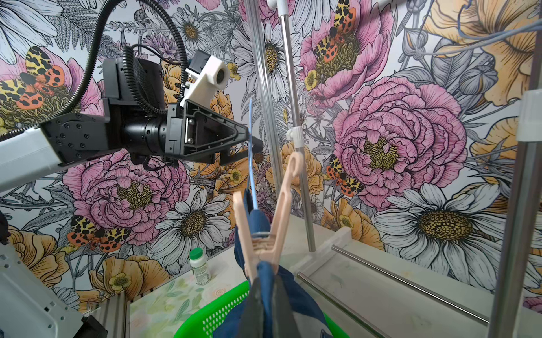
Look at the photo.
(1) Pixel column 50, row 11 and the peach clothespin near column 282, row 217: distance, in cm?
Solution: Looks like 80.5 centimeters.
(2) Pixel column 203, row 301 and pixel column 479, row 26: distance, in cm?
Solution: Looks like 86.4 centimeters.
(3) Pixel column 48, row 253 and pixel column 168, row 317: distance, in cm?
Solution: Looks like 38.4 centimeters.
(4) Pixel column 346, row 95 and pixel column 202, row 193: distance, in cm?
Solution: Looks like 61.7 centimeters.
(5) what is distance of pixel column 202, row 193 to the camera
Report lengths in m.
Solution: 0.767 meters.
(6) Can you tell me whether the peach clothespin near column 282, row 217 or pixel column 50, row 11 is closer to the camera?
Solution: That would be the peach clothespin near column 282, row 217.
